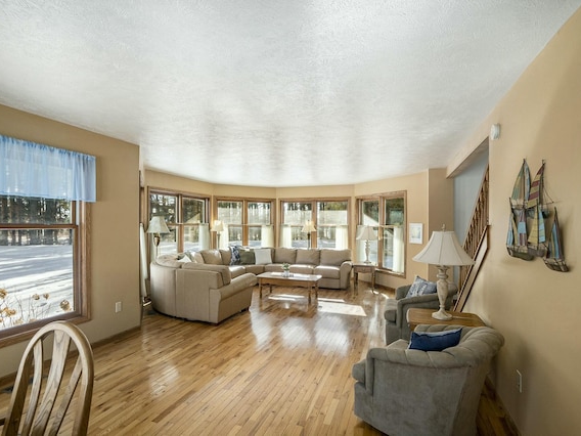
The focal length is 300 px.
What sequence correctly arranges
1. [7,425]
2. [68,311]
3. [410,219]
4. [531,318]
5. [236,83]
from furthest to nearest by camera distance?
1. [410,219]
2. [68,311]
3. [236,83]
4. [531,318]
5. [7,425]

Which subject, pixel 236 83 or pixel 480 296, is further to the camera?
pixel 480 296

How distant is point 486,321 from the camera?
2648 millimetres

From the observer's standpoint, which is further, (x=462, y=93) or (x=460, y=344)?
(x=462, y=93)

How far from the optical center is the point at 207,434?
2127 millimetres

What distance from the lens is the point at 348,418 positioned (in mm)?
2301

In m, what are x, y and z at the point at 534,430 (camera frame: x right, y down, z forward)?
(1.47, 1.28, 1.76)

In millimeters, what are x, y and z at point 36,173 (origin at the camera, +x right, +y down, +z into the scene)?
(-2523, -442, 3045)

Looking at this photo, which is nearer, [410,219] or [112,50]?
[112,50]

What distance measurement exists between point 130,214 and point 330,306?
11.8 ft

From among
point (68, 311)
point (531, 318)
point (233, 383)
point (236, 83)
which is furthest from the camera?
point (68, 311)

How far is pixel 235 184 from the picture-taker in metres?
8.18

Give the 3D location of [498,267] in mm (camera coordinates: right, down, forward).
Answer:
(1731, 412, 2436)

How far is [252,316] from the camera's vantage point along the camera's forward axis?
15.9 ft

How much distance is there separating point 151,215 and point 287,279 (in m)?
3.03

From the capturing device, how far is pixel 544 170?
5.59 ft

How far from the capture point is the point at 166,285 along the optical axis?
189 inches

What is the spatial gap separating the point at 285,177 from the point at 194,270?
3118 millimetres

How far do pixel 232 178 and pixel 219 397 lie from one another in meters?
5.17

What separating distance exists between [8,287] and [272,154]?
3331mm

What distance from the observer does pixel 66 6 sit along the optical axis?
1493mm

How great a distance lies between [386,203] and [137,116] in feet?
18.3

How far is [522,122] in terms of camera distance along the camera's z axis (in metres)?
2.04
